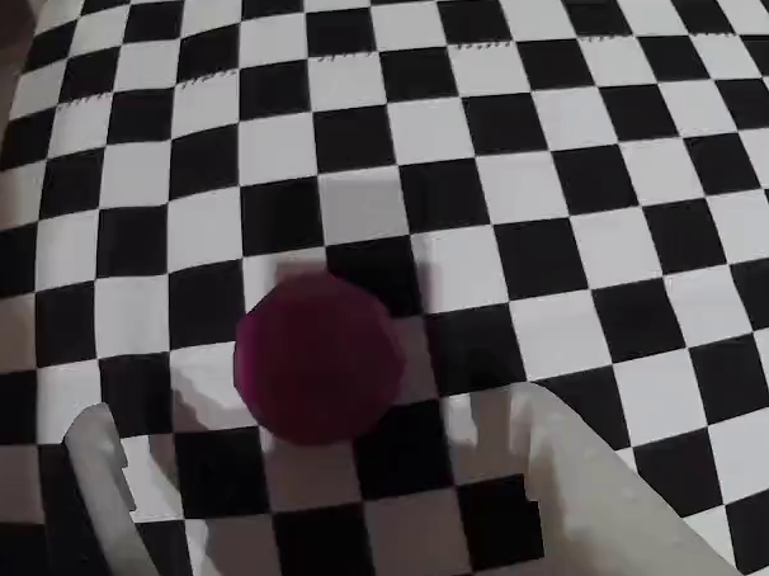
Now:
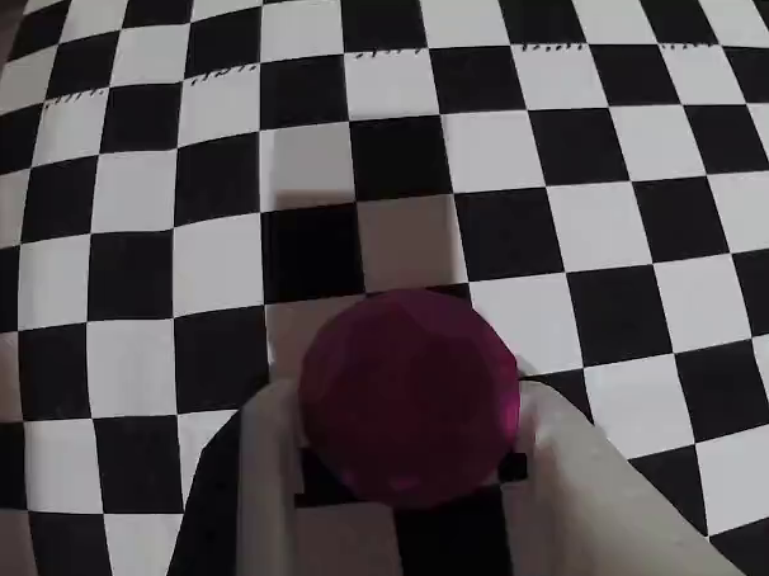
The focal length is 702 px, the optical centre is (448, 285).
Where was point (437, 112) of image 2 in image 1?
[385, 102]
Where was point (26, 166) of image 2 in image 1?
[42, 158]
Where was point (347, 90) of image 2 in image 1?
[310, 88]
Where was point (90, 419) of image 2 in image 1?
[95, 359]
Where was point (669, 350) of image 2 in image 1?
[585, 287]
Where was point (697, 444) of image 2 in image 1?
[614, 365]
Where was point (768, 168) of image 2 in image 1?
[677, 135]
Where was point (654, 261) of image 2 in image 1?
[570, 214]
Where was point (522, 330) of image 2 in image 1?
[455, 272]
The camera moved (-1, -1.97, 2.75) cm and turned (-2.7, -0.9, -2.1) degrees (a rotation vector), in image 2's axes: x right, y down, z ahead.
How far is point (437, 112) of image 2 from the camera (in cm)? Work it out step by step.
Same point in image 1: (385, 102)
Lens distortion: small
With the camera's turn undone = (385, 102) rotated by (2.7, 0.9, 2.1) degrees = (403, 64)
Disparity in y = 64 - 112 = -48 px
Pixels from centre = 64 - 285 = -221 px
Depth = (focal length * move down - pixels from centre * move ahead) / disparity = (702 * (-1.97) - (-221) * 2.75) / (-48) = (-1382.94 - (-607.75)) / (-48) = -775.19 / (-48) = 16.1 cm
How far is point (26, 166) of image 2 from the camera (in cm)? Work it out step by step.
Same point in image 1: (42, 158)
Lens distortion: too large to triangulate
Depth: about 13.9 cm
